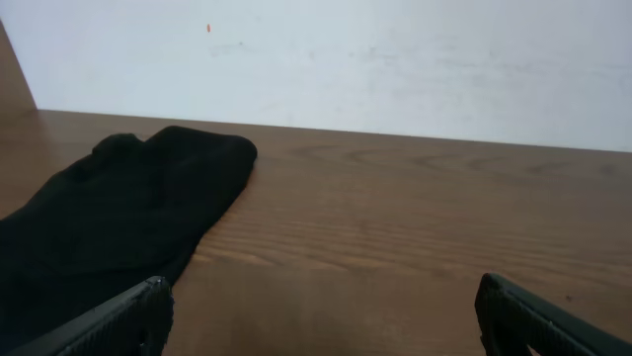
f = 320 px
Left or right: where is the black garment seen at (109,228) relative to the jaws?
left
How much more must the gripper move forward for its fingers to be level with the black garment? Answer in cm. Roughly is fine. Number only.
18
